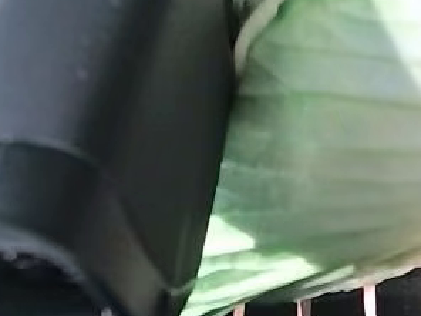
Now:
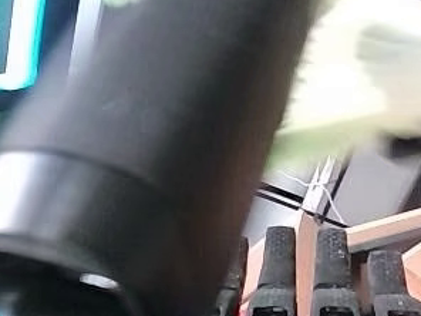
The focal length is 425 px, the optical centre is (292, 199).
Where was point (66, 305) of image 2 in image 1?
on the gripper
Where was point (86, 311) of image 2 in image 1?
on the gripper
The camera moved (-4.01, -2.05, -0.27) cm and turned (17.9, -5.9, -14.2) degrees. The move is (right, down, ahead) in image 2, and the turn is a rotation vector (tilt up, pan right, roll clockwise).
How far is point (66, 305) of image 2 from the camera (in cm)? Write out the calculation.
Same point in image 1: it moves with the camera, so can't triangulate
Estimated depth ~ 5.2 cm
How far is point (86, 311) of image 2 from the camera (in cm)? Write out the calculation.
Same point in image 1: it moves with the camera, so can't triangulate
Estimated depth ~ 5.2 cm
